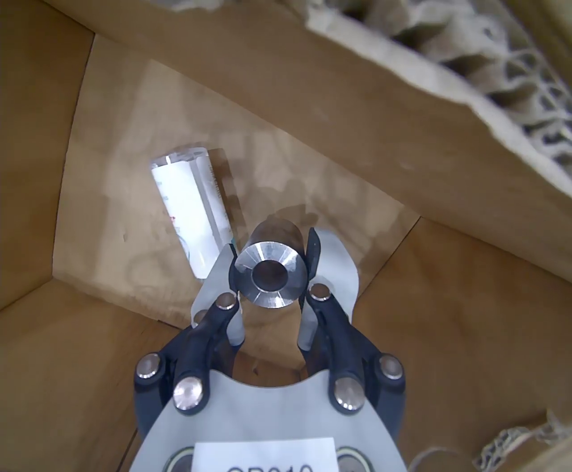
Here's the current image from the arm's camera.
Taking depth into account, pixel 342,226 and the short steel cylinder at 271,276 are 112 mm apart.
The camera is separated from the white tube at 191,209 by 144 mm.
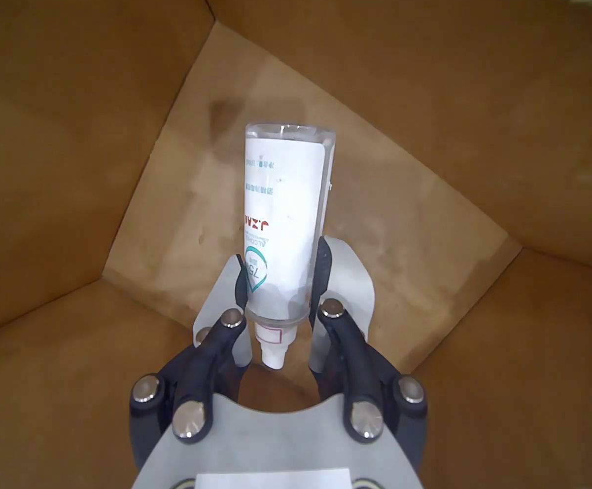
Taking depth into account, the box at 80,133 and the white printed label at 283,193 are 108 mm apart.
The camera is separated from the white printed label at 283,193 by 92 mm.
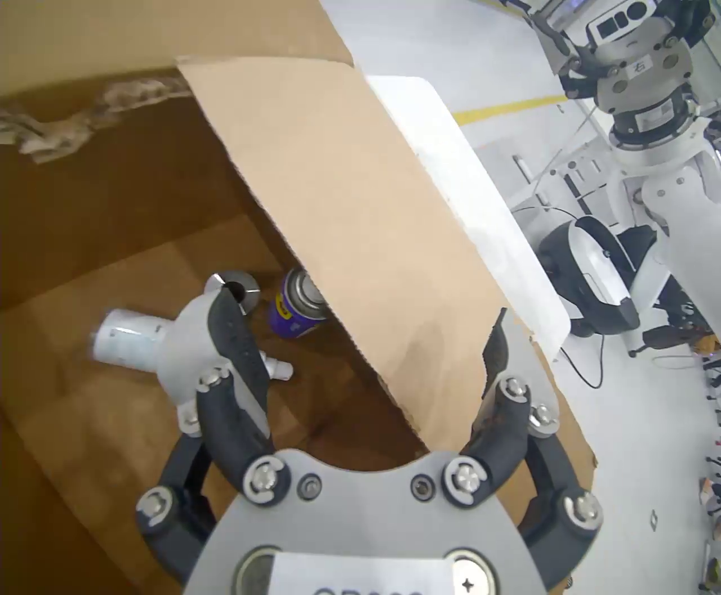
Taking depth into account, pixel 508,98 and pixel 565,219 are 1333 mm apart.
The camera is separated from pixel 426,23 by 2021 mm.
